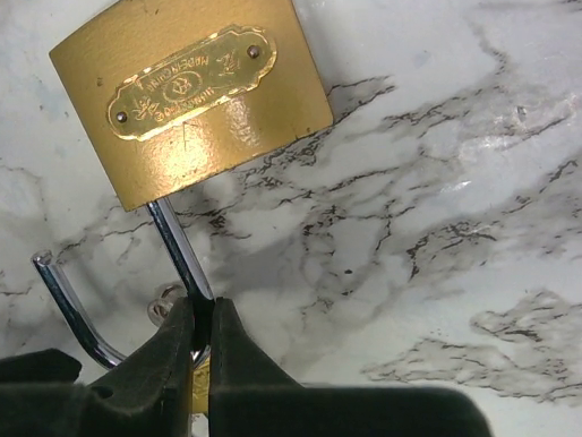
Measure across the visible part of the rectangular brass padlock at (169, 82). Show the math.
Real span ≈ 6.3 cm
Edge pixels: (81, 120), (300, 27)
Span in the image = √((300 − 81)² + (120 − 27)²) = 238 px
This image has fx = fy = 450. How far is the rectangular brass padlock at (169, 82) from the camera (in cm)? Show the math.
Distance from the camera = focal length × real span / span in the image = 450 × 6.3 / 238 = 11.9 cm
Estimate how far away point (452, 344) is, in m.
0.147
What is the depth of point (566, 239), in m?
0.123
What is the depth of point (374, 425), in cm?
3.3
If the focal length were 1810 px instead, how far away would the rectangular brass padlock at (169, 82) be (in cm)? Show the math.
Distance from the camera = focal length × real span / span in the image = 1810 × 6.3 / 238 = 47.9 cm
